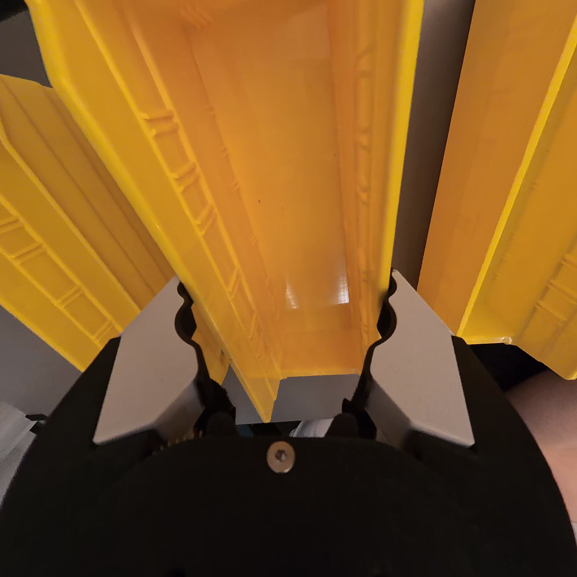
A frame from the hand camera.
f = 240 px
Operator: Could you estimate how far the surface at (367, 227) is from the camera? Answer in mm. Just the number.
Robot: 122
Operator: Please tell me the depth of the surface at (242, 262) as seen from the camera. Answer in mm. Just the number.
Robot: 185
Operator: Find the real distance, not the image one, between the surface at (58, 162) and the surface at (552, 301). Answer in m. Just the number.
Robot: 0.375
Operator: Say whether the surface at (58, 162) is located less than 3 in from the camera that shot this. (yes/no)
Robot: no
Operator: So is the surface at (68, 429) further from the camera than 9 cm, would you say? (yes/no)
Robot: no
